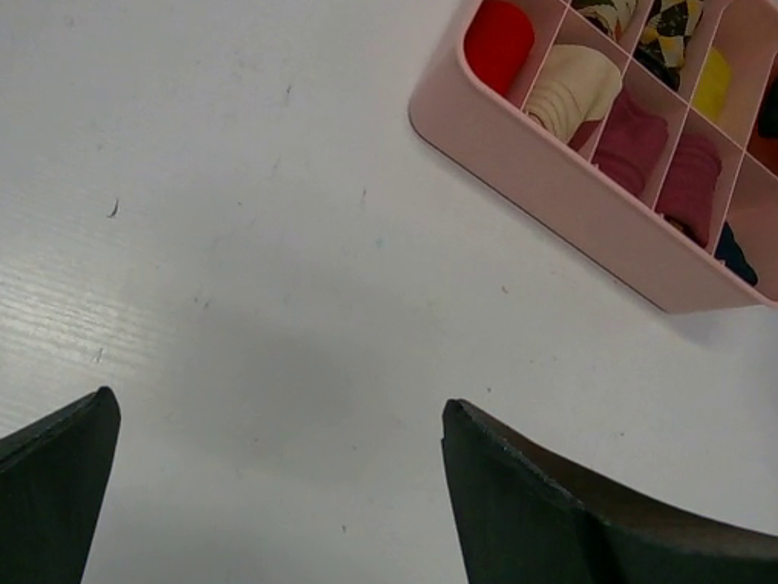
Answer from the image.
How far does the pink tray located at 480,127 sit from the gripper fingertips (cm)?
about 33.0 centimetres
